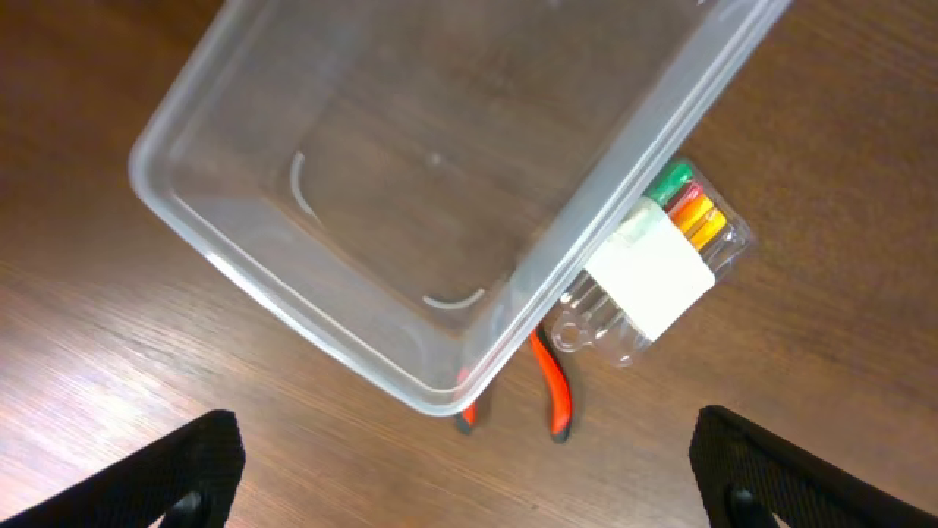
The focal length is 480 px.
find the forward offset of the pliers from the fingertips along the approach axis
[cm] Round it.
16 centimeters
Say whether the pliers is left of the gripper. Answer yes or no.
no
